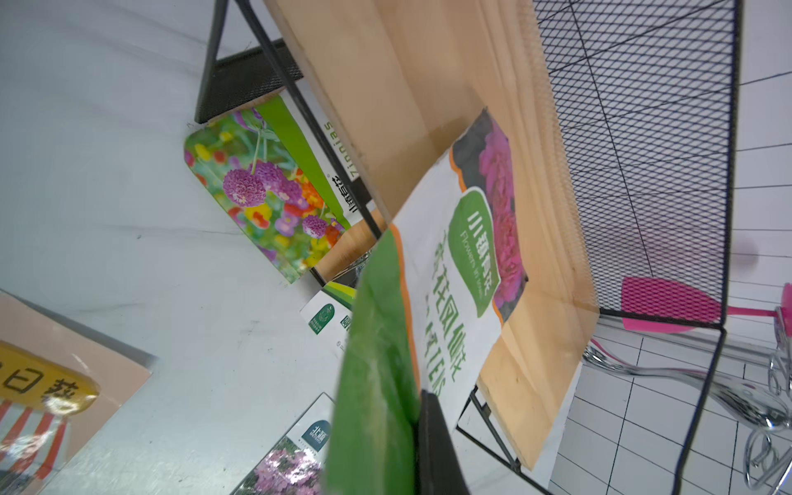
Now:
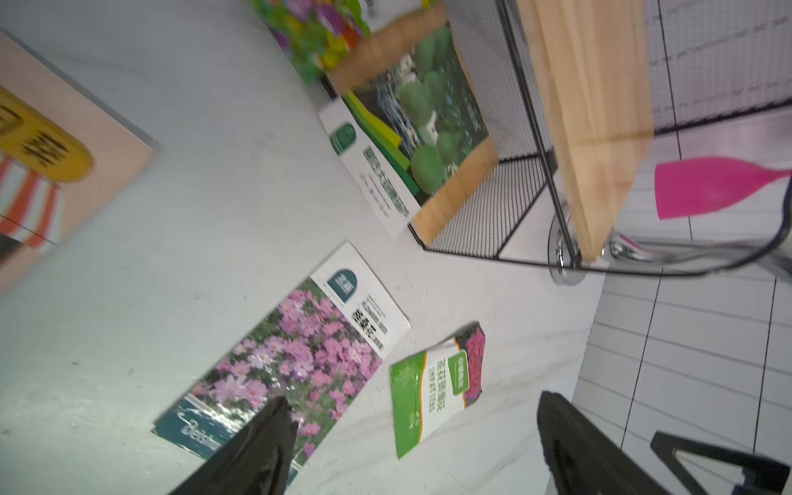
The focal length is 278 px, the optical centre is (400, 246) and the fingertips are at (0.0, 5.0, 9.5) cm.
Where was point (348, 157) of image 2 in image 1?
[326, 331]
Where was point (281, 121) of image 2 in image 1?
[267, 314]
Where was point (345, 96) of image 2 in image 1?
[326, 284]
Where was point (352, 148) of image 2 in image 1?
[330, 322]
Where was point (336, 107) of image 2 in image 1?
[317, 294]
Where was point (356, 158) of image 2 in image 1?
[334, 329]
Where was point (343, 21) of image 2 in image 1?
[326, 224]
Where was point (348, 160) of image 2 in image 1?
[326, 334]
